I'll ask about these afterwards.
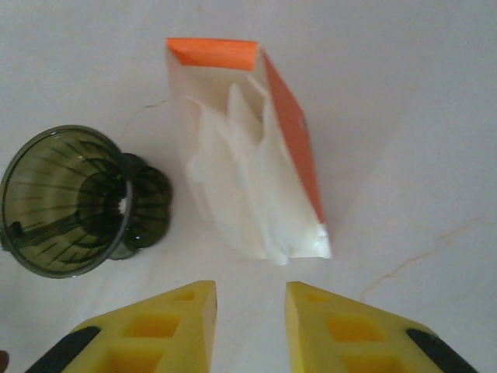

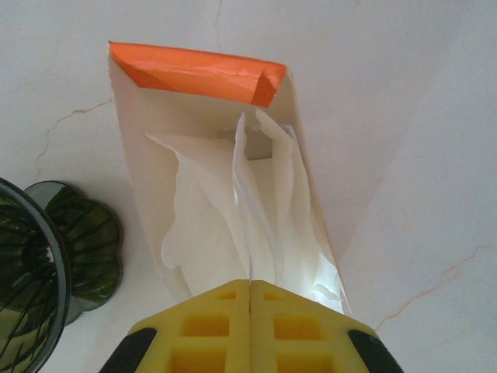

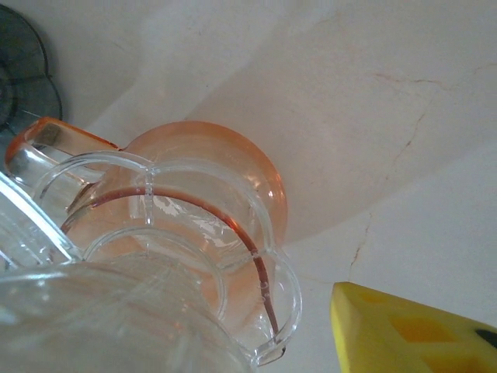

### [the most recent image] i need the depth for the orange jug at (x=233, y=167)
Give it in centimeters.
17.9

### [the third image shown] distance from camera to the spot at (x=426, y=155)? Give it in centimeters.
17.9

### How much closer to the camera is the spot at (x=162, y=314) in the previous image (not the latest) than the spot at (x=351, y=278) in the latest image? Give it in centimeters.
13.2

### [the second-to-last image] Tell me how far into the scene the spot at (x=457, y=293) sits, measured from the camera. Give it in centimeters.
21.3

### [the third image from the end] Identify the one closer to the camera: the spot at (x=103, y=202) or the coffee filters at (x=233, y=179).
coffee filters at (x=233, y=179)

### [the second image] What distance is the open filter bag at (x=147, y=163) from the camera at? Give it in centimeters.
10.2

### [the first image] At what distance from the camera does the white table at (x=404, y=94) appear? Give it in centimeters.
25.8

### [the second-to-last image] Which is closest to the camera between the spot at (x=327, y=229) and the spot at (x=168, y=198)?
spot at (x=168, y=198)

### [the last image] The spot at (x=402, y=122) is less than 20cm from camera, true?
Yep

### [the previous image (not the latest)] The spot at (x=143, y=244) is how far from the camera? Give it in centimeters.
21.1

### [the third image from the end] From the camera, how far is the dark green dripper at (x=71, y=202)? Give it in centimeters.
25.4

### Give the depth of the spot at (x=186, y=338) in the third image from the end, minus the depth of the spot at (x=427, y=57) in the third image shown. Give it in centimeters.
-10.4

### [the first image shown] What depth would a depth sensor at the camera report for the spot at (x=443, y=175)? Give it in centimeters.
24.5

